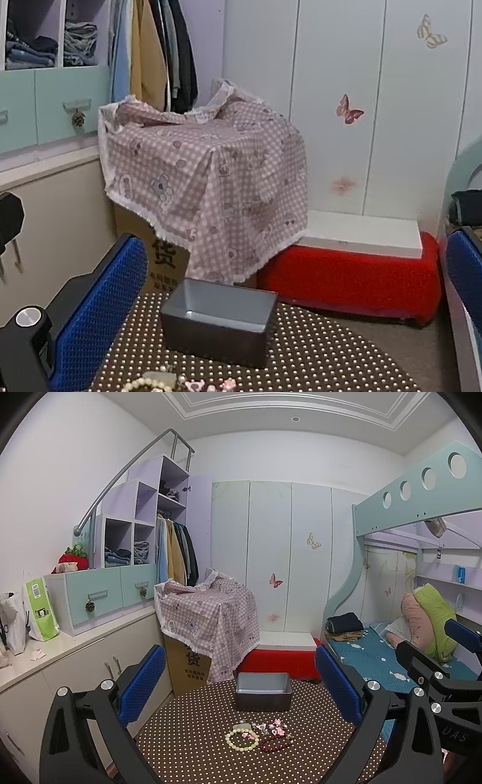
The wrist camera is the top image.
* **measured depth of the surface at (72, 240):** 1.19 m
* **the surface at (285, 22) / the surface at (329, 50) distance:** 0.24 m
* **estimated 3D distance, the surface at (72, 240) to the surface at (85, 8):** 0.88 m
